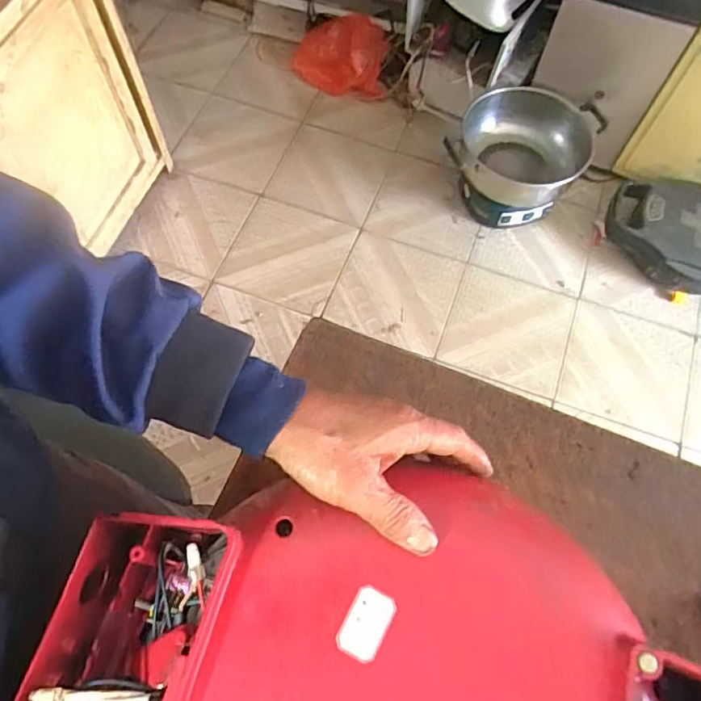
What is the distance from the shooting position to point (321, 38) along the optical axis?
171.6cm

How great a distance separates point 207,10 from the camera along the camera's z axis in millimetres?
1938

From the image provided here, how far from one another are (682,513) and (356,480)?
0.999 ft

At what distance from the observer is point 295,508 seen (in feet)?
1.171

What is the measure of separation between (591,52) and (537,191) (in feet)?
1.292

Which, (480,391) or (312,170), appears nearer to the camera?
(480,391)

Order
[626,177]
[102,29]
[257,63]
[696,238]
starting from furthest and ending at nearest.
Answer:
[257,63] > [626,177] > [696,238] > [102,29]

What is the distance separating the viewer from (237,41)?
74.06 inches

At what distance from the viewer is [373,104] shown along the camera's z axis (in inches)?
71.14

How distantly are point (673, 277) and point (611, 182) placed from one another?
355 millimetres

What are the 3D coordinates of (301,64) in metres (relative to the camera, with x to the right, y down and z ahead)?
(-0.153, -0.895, 1.767)

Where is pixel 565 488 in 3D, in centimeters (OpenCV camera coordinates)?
(17.8, 11.4, 46.7)

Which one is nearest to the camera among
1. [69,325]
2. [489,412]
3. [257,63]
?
[69,325]

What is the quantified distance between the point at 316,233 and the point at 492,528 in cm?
129.4

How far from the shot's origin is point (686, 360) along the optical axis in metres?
1.446

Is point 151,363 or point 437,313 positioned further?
point 437,313

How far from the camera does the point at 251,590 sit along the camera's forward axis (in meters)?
0.336

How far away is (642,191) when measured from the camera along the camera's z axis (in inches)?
58.45

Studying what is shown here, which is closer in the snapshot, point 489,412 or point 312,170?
point 489,412

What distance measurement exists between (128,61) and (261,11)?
0.757 metres

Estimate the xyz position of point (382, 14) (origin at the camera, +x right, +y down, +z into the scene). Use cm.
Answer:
(10.0, -105.5, 177.4)

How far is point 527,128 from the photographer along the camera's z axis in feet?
4.966

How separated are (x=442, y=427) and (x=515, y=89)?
1418 millimetres
